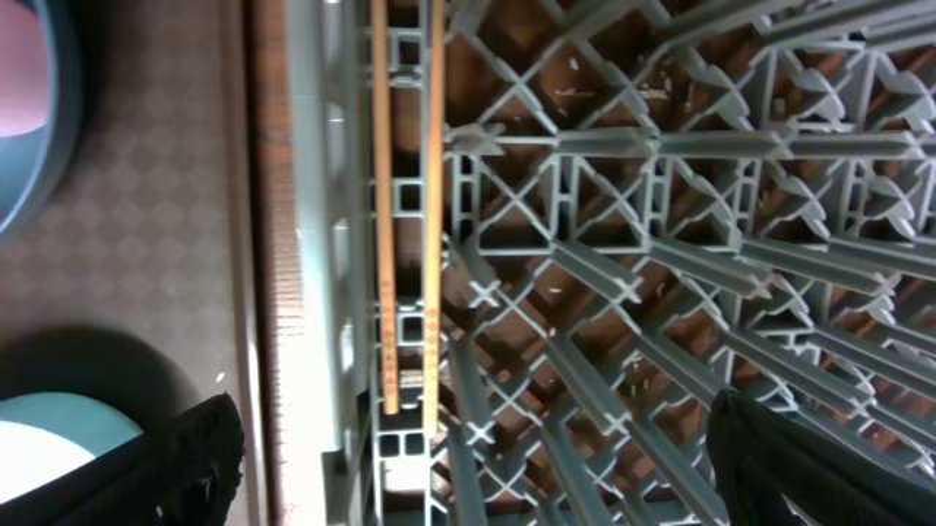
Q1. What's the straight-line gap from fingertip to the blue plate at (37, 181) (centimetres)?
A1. 19.4 centimeters

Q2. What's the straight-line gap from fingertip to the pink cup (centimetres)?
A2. 25.1 centimeters

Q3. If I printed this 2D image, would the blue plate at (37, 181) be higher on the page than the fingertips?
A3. yes

